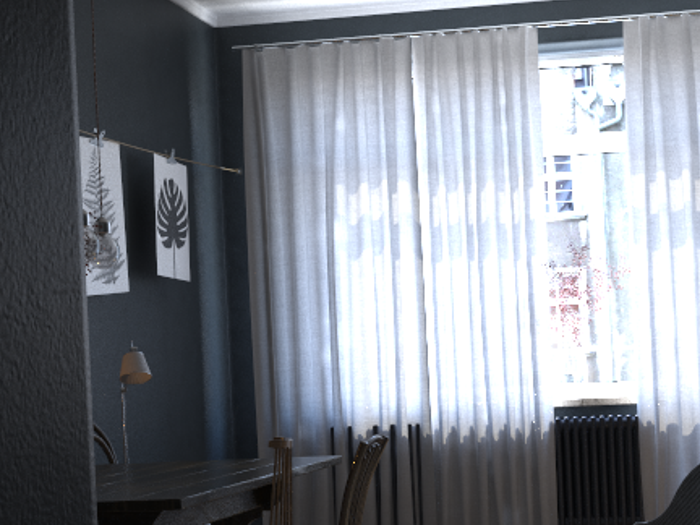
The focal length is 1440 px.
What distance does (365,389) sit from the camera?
7.61 meters

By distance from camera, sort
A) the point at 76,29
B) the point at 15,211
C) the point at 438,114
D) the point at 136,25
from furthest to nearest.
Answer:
the point at 438,114 → the point at 136,25 → the point at 76,29 → the point at 15,211

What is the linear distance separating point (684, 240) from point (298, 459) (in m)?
2.77

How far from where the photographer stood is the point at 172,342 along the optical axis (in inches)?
285

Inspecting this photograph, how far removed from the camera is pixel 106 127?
21.9ft

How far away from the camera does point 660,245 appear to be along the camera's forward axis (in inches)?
284

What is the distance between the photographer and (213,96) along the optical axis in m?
8.03

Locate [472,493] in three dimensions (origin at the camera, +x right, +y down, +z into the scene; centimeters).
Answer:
(63, 120, 741)

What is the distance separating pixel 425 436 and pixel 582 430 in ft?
2.71

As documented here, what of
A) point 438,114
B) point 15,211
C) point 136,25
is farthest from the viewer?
point 438,114

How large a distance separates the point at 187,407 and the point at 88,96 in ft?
5.59

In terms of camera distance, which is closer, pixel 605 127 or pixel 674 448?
pixel 674 448

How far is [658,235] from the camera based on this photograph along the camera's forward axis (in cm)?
721

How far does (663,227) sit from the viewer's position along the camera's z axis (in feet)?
23.8

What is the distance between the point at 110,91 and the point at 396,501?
8.31 feet

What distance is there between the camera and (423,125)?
7.60 m

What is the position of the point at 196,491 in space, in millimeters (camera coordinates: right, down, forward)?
(-429, 648, 4103)

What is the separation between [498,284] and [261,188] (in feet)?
4.51

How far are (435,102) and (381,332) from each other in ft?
4.06

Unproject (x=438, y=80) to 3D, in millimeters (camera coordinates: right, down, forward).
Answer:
(464, -945, 7556)

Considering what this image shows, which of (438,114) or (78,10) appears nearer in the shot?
(78,10)

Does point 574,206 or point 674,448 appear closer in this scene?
point 674,448

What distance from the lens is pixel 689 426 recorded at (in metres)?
7.10
